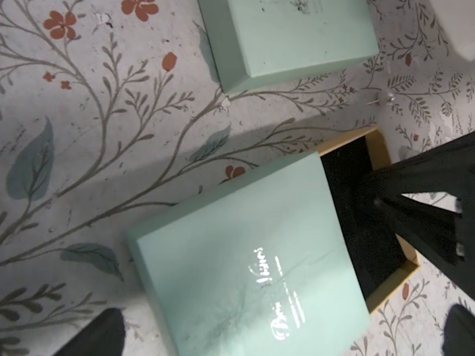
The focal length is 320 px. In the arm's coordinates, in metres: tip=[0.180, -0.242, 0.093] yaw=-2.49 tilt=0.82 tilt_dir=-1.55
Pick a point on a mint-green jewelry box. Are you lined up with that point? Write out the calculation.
Mint-green jewelry box: pixel (241, 257)
Where the gripper would land if it went straight down: (225, 289)
Gap right in the picture ≈ 0.007 m
Gap up in the picture ≈ 0.011 m
Picture right, in the arm's axes = (cos(yaw), sin(yaw)) = (cos(-2.49), sin(-2.49)) = (-0.795, -0.606)
Picture up, in the arm's axes = (-sin(yaw), cos(yaw)) = (0.606, -0.795)
Move = gap right × picture right + gap up × picture up = 0.007 × (-0.795, -0.606) + 0.011 × (0.606, -0.795) = (0.001, -0.013) m
Goal = tip + move = (0.180, -0.242) + (0.001, -0.013) = (0.181, -0.255) m
Length of the move = √(0.001² + (-0.013)²) = 0.013 m
Lined up (within 0.02 m)? 0.013 < 0.02, so yes
